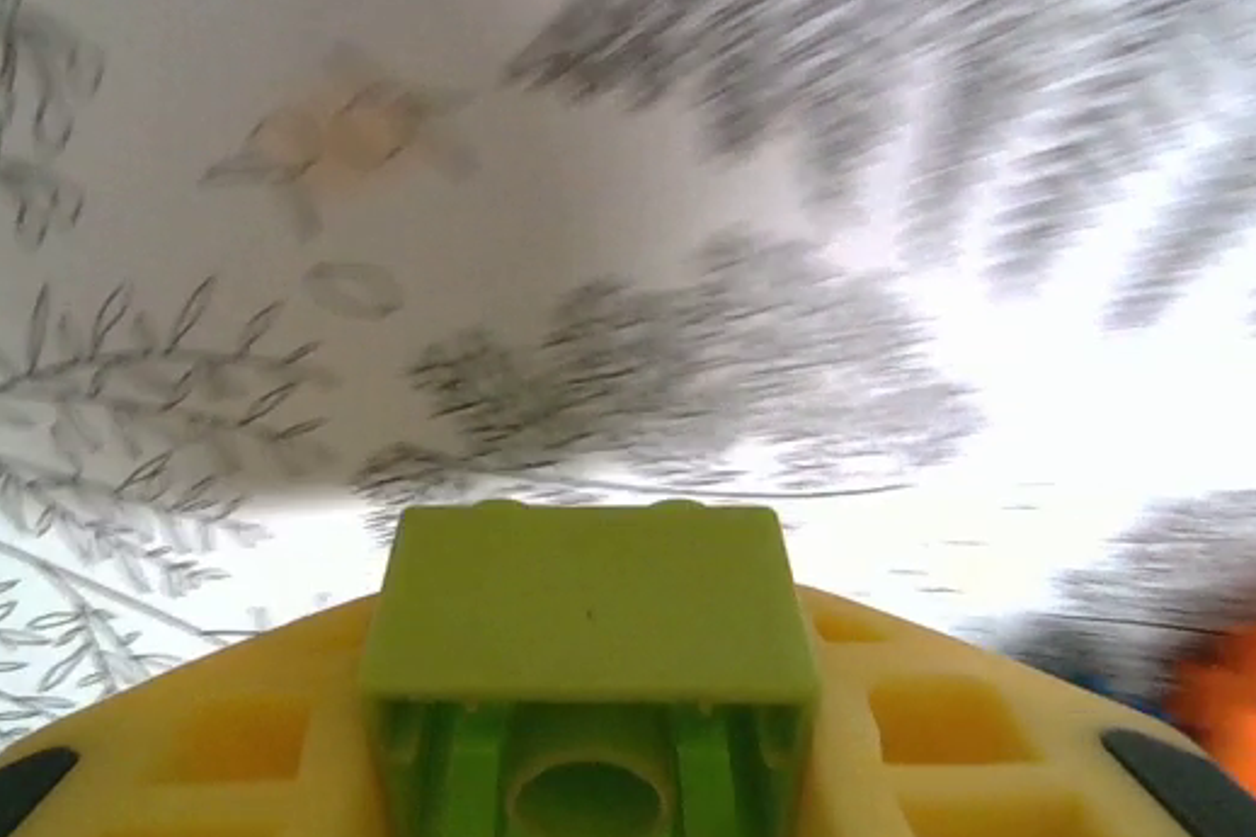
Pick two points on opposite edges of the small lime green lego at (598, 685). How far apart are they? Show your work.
True span ≈ 3.3 cm
Opposite edges: (362, 685), (818, 685)
Span in pixels = 818 − 362 = 456 px
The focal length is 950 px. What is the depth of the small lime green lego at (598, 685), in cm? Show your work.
Distance = focal length × true span ÷ span in pixels = 950 × 3.3 ÷ 456 = 6.9 cm
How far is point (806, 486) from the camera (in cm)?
11.9
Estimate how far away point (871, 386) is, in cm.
11.5
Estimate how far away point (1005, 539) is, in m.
0.13
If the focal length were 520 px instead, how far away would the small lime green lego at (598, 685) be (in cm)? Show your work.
Distance = focal length × true span ÷ span in pixels = 520 × 3.3 ÷ 456 = 3.8 cm
